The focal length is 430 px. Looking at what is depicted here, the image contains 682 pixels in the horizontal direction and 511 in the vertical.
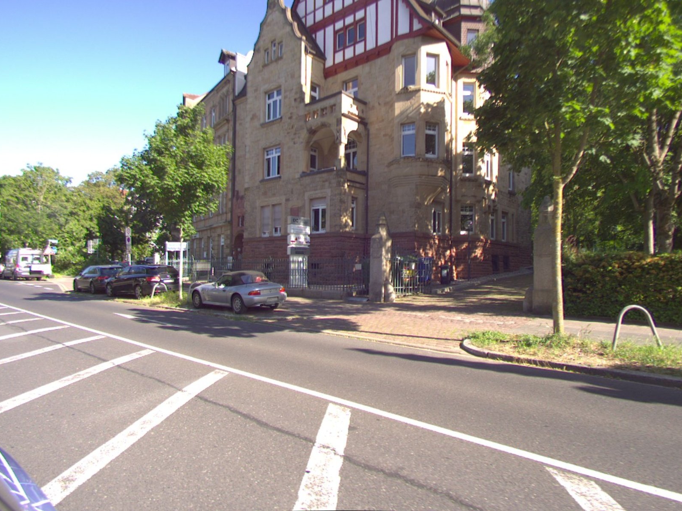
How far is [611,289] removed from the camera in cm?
1058

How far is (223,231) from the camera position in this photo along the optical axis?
33073mm

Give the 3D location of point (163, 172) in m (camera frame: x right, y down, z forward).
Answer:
(-6.44, -2.92, 15.43)

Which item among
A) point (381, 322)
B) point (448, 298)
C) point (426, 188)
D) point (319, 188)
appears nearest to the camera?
point (381, 322)

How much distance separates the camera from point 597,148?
7725mm

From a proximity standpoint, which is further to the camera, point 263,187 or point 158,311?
point 263,187

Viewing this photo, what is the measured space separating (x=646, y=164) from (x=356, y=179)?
42.7ft

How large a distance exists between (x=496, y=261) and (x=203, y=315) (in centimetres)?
1918

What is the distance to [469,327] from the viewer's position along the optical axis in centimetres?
1104

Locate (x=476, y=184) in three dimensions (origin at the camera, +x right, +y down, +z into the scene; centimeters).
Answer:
(794, -407, 2482)

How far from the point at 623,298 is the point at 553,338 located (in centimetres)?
274

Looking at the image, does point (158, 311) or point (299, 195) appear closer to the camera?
point (158, 311)

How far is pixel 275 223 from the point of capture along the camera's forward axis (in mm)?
25948

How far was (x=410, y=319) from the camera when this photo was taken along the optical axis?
41.9 feet

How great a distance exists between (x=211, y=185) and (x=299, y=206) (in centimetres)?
831

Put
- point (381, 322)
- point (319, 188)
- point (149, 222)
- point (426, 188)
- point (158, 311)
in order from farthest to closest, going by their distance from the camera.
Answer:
point (149, 222) → point (319, 188) → point (426, 188) → point (158, 311) → point (381, 322)

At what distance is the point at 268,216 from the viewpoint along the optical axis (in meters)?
26.6

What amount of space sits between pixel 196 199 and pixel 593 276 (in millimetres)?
13230

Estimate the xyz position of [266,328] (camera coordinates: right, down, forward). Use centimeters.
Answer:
(-207, 199, 1183)

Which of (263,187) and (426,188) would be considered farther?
(263,187)

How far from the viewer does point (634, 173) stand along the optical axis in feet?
48.5

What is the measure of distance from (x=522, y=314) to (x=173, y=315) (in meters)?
11.7

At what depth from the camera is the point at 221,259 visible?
113 ft
